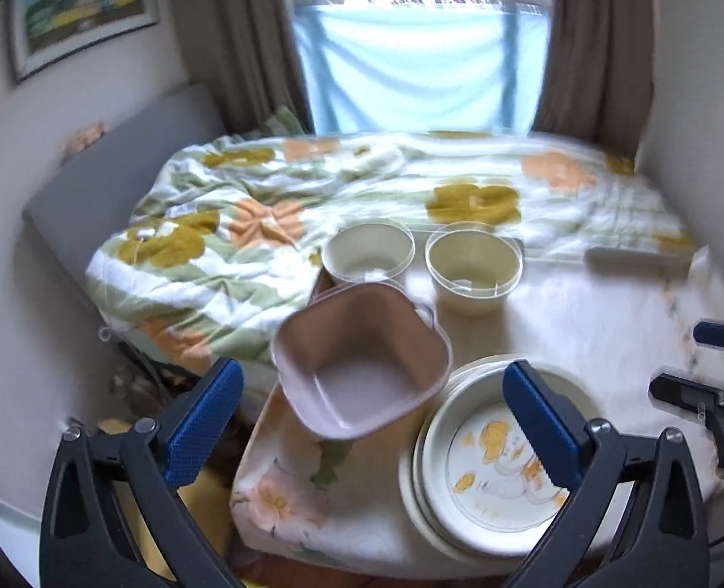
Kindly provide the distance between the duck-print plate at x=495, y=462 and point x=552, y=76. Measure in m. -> Around 1.409 metres.
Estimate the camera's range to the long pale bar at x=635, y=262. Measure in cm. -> Around 34.1 centimetres.
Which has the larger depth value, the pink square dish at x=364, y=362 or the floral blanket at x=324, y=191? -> The floral blanket.
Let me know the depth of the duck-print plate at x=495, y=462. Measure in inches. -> Around 8.7 inches.
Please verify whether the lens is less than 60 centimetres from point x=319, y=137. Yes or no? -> No.
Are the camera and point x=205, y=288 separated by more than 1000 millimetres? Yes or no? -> No.
